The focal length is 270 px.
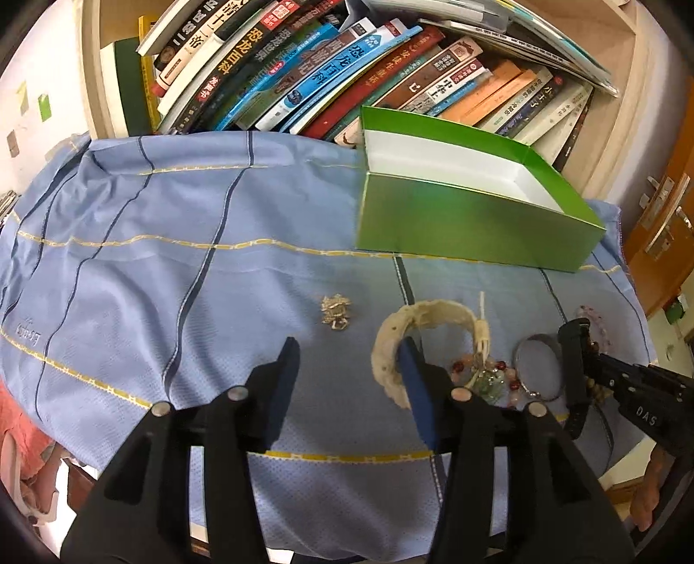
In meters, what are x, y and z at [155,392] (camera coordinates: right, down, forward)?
(-0.123, 0.072, 0.128)

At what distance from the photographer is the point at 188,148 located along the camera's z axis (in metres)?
0.286

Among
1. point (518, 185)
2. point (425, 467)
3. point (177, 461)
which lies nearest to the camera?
point (177, 461)

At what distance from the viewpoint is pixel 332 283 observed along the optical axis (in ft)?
0.660

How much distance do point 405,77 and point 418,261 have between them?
0.252m

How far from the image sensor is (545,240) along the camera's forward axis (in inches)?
8.00

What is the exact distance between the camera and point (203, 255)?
0.683 feet

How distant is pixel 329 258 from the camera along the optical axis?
0.218 metres

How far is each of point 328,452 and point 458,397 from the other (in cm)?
8.8

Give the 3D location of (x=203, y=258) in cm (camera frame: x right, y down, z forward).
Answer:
(-12.3, -2.0, 20.6)

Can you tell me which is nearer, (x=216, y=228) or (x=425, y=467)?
(x=425, y=467)

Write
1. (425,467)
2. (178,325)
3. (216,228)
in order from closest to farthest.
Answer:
(425,467), (178,325), (216,228)

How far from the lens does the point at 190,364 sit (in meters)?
0.143

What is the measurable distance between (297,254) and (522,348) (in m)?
0.201

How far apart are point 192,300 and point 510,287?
271mm

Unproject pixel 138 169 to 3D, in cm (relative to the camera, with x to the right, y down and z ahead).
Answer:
(-31.1, -16.5, 28.1)

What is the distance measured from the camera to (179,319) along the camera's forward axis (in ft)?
0.532

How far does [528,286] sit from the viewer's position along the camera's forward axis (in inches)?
8.59

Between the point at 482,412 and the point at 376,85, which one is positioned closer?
the point at 482,412

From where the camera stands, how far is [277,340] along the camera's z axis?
0.545ft

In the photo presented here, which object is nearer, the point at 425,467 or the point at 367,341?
the point at 425,467

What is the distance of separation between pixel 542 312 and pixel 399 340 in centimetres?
17.3

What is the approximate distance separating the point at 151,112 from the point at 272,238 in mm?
355
